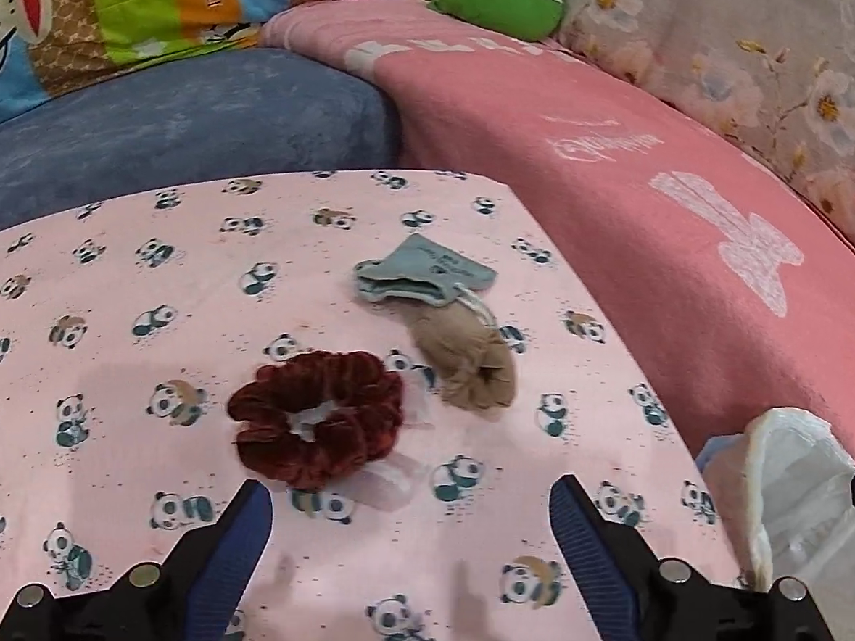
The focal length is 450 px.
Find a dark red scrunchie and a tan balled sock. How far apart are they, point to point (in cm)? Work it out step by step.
Dark red scrunchie: pixel (319, 423), depth ≈ 20.9 cm
Tan balled sock: pixel (471, 362), depth ≈ 24.1 cm
Gap in the image plane ≈ 8.2 cm
Depth gap = 24.1 - 20.9 = 3.2 cm
Distance = sqrt(gap in the image plane^2 + depth gap^2) = sqrt(8.2^2 + 3.2^2) = 8.8 cm
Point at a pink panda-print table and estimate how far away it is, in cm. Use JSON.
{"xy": [40, 470], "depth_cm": 18.4}
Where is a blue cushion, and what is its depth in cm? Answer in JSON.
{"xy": [170, 130], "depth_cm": 44.5}
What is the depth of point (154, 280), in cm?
27.8
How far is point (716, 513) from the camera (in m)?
0.242
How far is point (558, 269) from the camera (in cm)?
36.2
